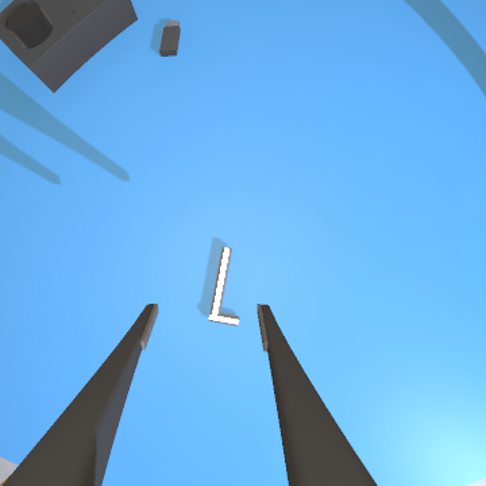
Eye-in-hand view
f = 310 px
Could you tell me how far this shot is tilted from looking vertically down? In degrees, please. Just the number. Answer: 5
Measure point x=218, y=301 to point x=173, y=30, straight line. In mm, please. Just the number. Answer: 232
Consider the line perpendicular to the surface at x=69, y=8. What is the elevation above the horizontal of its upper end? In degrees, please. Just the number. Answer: 90
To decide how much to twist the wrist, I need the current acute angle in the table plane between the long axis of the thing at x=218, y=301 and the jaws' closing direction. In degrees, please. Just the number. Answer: 79
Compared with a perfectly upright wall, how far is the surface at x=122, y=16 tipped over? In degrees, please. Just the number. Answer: 0
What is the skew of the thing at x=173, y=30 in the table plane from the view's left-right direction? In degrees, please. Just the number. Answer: 89
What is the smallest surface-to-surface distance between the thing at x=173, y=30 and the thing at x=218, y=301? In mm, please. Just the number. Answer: 170
